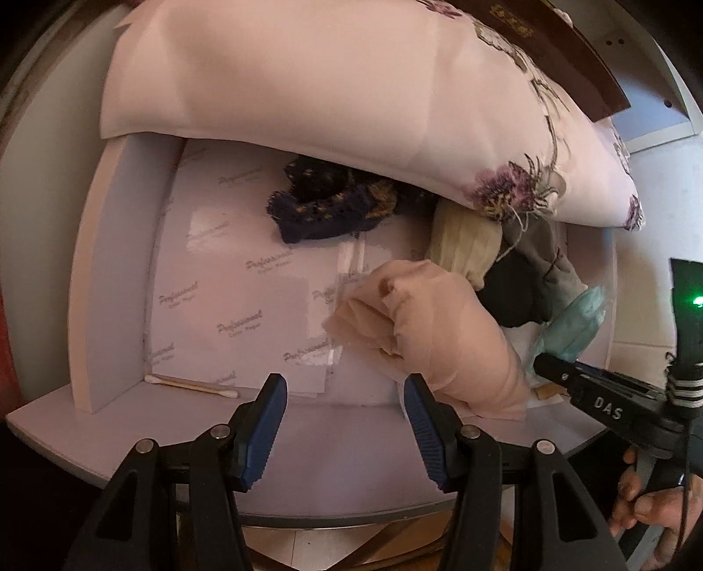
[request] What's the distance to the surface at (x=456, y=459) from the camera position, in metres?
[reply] 0.070 metres
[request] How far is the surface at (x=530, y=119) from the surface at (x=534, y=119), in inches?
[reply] 0.2 inches
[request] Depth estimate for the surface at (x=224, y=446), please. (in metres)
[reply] 0.073 metres
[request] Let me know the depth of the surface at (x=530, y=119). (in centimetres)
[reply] 13.6 centimetres
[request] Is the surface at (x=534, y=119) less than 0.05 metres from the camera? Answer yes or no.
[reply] no
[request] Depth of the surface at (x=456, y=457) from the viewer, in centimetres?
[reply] 7.1 centimetres
